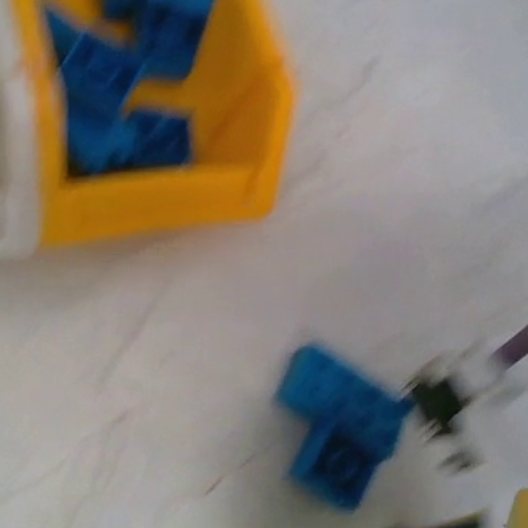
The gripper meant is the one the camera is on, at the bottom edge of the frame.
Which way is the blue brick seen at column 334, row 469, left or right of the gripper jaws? right
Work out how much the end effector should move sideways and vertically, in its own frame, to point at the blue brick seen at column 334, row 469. right by 0.072 meters, then down by 0.139 meters
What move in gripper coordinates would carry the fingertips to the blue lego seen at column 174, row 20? left by 0.006 meters, then up by 0.054 meters, then forward by 0.285 meters
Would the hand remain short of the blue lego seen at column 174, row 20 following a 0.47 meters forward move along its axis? nope
